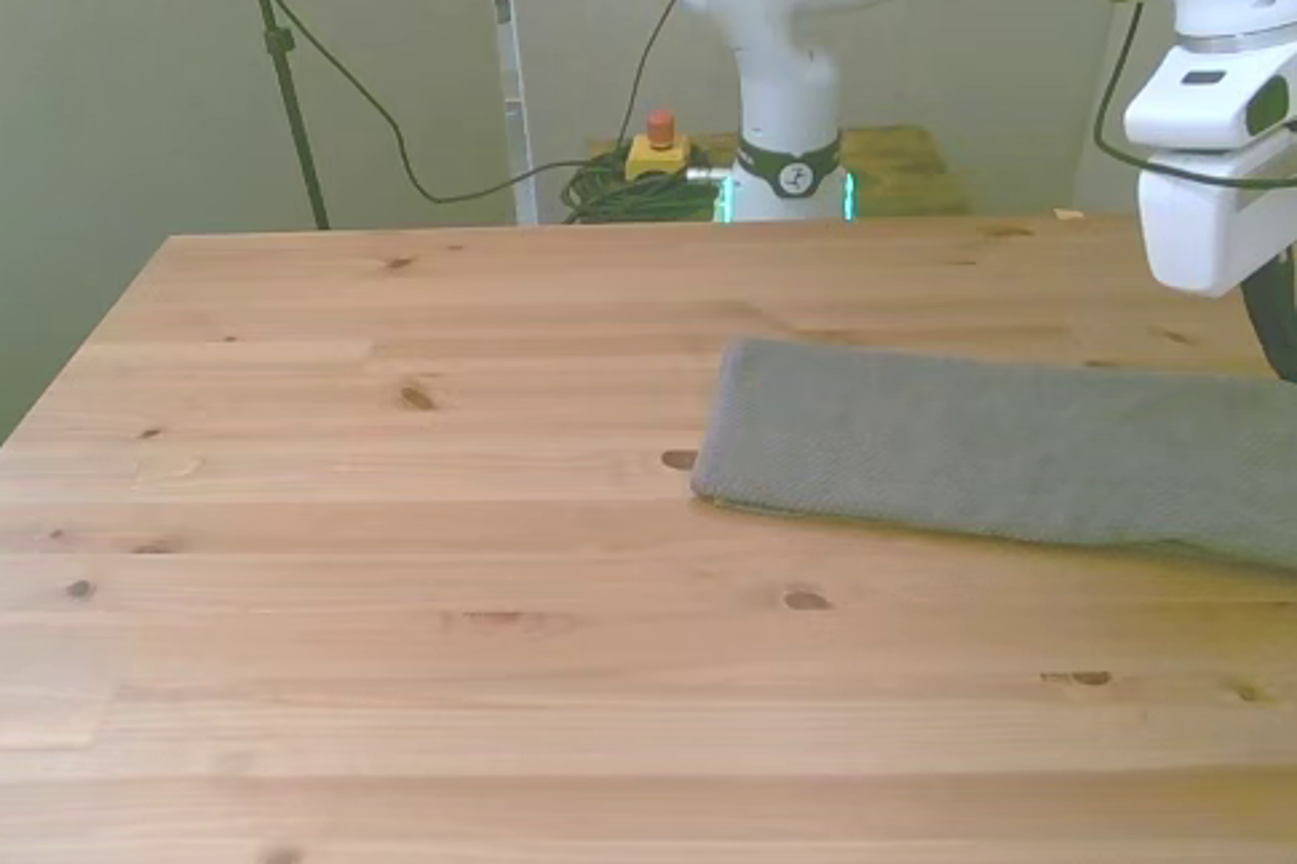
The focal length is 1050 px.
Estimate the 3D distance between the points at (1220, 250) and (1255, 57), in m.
0.098
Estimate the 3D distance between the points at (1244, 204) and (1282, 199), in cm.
3.2
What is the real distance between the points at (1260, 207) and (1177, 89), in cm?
7.8
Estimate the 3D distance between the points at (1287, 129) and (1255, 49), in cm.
4.5
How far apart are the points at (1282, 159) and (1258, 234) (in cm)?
4.3
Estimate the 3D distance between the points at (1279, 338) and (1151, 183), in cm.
15.0
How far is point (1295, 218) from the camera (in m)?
0.574
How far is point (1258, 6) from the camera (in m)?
0.525
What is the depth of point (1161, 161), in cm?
55.3
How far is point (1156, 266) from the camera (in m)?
0.571
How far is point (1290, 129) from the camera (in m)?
0.554
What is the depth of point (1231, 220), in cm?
54.8
